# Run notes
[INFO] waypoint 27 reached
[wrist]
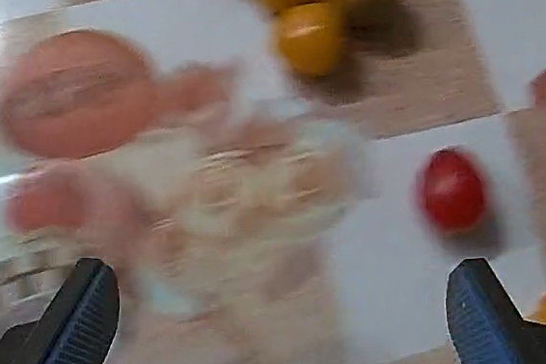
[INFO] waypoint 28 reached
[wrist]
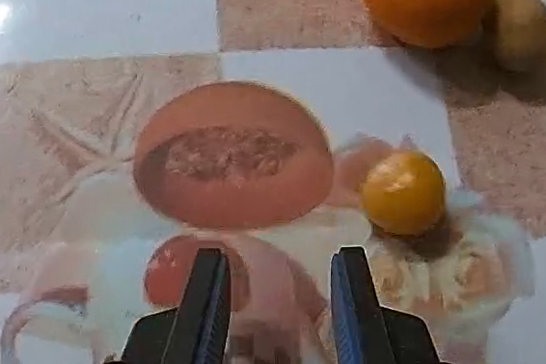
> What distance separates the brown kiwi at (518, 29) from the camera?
16.7 cm.
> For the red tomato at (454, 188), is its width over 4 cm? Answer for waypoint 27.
No.
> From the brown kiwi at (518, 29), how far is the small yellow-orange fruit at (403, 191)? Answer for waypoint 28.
6.4 cm.
